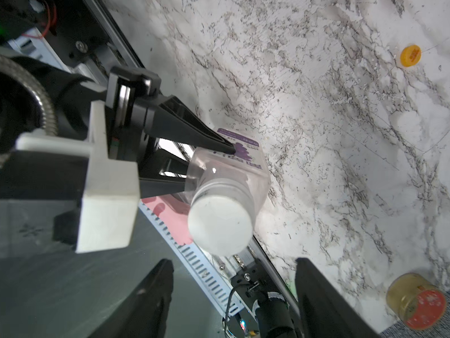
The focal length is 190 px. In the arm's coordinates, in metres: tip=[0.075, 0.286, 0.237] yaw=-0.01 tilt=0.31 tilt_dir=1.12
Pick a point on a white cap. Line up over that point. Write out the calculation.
White cap: at (222, 215)
Spot straight below the gripper: (232, 236)
Gap right in the picture ≈ -0.006 m
Gap up in the picture ≈ 0.015 m
Picture right, in the arm's axes = (cos(yaw), sin(yaw)) = (cos(-0.01), sin(-0.01)) = (1.000, -0.010)
Picture up, in the arm's axes = (-sin(yaw), cos(yaw)) = (0.010, 1.000)
Move = gap right × picture right + gap up × picture up = -0.006 × (1.000, -0.010) + 0.015 × (0.010, 1.000) = (-0.006, 0.015) m
Target = tip + move = (0.075, 0.286) + (-0.006, 0.015) = (0.069, 0.301) m
Length of the move = √((-0.006)² + 0.015²) = 0.016 m
Lined up before the move (within 0.02 m)? 0.016 < 0.02, so yes
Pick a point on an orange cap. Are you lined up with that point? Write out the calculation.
Orange cap: at (410, 57)
Spot straight below the gripper: (232, 236)
Gap right in the picture ≈ 0.315 m
Gap up in the picture ≈ 0.172 m
Picture right, in the arm's axes = (cos(yaw), sin(yaw)) = (cos(-0.01), sin(-0.01)) = (1.000, -0.010)
Picture up, in the arm's axes = (-sin(yaw), cos(yaw)) = (0.010, 1.000)
Move = gap right × picture right + gap up × picture up = 0.315 × (1.000, -0.010) + 0.172 × (0.010, 1.000) = (0.317, 0.169) m
Target = tip + move = (0.075, 0.286) + (0.317, 0.169) = (0.392, 0.455) m
Length of the move = √(0.317² + 0.169²) = 0.359 m
Lined up (within 0.02 m)? 0.359 ≥ 0.02, so no
